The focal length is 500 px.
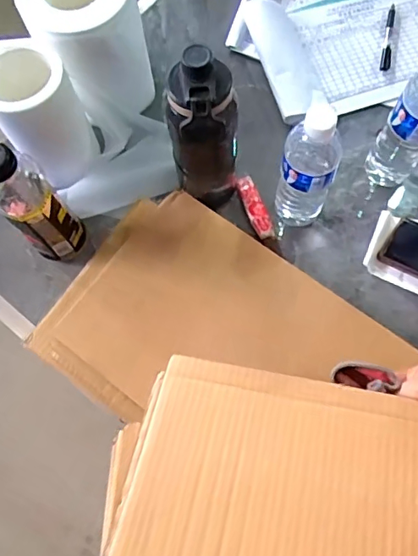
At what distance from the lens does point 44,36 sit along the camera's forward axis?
0.588 m

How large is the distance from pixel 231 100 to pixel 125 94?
206 mm

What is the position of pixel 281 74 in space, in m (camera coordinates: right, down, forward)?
(0.108, -0.303, 0.722)

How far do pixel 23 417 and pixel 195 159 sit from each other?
2.474ft

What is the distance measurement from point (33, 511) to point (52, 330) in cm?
58.8

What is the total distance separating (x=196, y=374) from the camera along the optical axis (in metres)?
0.512

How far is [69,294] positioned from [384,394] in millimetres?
400

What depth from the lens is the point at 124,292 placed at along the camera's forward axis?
63.4 centimetres

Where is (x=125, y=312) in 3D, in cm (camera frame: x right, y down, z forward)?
(-10.4, 4.2, 63.0)

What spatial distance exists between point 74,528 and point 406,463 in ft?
2.629

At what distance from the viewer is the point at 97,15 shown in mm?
595

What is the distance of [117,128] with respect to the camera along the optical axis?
0.690 meters

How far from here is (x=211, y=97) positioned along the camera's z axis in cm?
48.0

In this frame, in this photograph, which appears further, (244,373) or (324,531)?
(244,373)

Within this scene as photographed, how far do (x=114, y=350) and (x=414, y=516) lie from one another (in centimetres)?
36.5

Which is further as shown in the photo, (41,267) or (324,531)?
(41,267)

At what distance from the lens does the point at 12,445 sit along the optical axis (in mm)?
1050

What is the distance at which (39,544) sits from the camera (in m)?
1.015

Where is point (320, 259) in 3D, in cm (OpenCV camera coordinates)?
(15.2, -2.5, 67.1)

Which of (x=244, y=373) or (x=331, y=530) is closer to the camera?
(x=331, y=530)

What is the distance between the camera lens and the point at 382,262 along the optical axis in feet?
2.174

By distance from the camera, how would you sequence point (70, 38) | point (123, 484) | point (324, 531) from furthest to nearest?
point (70, 38), point (123, 484), point (324, 531)

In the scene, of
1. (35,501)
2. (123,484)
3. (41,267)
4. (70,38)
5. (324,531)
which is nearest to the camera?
(324,531)
